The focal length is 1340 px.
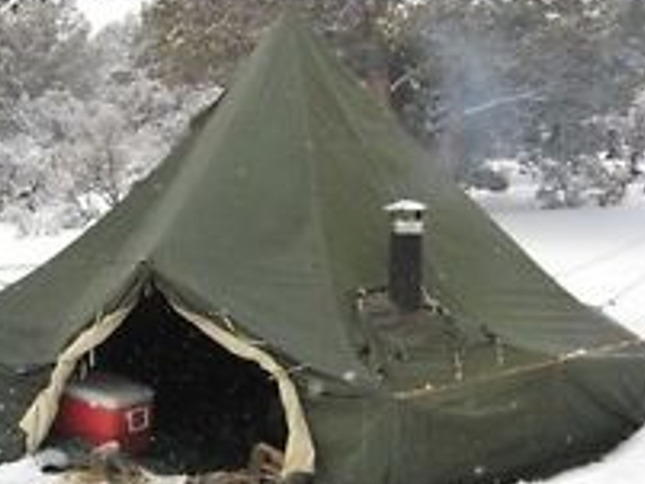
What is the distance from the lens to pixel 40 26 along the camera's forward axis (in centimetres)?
3988

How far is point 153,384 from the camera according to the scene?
9.86 metres

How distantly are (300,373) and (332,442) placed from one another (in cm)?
40

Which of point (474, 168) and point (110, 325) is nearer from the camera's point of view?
point (110, 325)

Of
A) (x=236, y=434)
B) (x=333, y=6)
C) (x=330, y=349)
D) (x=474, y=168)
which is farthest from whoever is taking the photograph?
(x=474, y=168)

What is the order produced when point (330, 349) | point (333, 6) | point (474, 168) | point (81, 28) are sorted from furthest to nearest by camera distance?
point (81, 28) → point (474, 168) → point (333, 6) → point (330, 349)

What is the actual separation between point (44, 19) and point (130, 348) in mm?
31836

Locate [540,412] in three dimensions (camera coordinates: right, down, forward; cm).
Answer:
(125, 98, 774)

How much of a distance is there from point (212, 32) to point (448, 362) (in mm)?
11302

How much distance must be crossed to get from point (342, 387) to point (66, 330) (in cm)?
186

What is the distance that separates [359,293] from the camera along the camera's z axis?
25.6ft

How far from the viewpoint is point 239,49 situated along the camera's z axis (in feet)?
59.6

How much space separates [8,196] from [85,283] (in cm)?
1833

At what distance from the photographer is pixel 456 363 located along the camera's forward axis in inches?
300

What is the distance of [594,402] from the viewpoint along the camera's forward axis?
8099 mm

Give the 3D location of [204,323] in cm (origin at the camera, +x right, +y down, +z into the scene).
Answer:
(-66, 45, 745)

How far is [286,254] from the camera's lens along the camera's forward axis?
793cm

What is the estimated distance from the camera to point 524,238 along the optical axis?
1761cm

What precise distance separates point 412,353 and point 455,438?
0.55m

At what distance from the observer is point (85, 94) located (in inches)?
1651

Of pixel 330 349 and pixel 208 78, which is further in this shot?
pixel 208 78

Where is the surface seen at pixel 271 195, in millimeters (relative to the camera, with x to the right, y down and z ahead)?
(-314, -282, 8202)

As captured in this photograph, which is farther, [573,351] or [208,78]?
[208,78]
